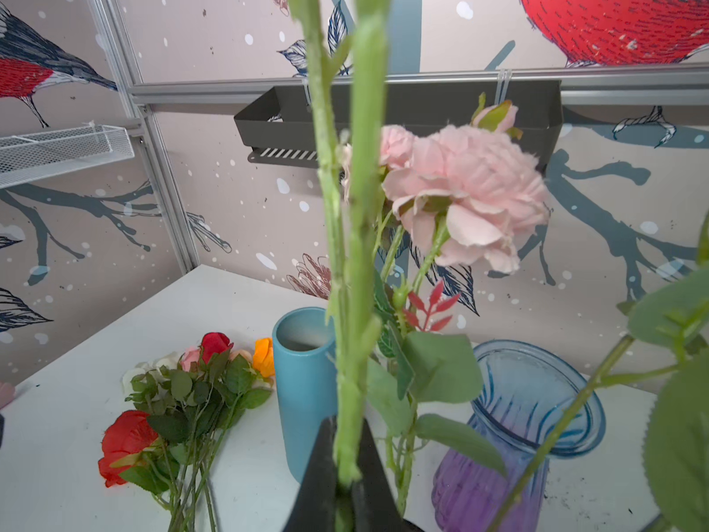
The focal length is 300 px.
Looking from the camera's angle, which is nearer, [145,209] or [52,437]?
[52,437]

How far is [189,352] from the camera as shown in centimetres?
51.2

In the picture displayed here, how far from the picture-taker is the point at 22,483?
39.1 cm

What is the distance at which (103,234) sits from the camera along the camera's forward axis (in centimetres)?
66.1

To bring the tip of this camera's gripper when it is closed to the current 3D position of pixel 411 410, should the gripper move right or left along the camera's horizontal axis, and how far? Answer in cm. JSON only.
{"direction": "right", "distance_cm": 3.1}

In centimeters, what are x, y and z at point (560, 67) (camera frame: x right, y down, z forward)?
(26.0, -23.6, 38.4)

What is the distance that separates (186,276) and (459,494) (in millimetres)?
761

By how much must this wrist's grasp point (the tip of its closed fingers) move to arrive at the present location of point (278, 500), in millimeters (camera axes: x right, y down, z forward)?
(-91, 226, 281)

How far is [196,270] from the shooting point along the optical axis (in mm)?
816

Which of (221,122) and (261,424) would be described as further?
(221,122)

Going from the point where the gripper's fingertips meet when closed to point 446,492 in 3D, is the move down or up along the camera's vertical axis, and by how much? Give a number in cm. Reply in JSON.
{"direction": "down", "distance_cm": 17.9}

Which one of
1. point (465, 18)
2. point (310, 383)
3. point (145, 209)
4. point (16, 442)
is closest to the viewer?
point (310, 383)

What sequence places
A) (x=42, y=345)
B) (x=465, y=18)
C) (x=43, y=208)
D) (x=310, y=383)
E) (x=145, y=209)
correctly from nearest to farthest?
(x=310, y=383)
(x=465, y=18)
(x=43, y=208)
(x=42, y=345)
(x=145, y=209)

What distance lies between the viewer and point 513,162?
0.415 ft

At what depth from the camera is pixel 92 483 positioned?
15.41 inches

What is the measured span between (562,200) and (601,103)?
0.439 ft

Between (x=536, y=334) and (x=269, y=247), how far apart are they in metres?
0.590

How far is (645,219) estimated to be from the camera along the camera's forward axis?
0.418 meters

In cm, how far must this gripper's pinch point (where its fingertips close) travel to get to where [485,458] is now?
7.7

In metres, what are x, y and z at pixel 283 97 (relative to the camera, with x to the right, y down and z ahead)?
(-0.118, -0.261, 0.486)

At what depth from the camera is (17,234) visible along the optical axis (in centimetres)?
53.3

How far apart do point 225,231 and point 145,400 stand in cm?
42.1

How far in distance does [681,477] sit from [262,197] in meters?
0.687

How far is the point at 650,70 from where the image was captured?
325 millimetres

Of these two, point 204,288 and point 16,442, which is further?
point 204,288

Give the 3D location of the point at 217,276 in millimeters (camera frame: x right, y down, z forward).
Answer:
(-368, 27, 788)

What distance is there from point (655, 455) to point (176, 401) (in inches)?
21.48
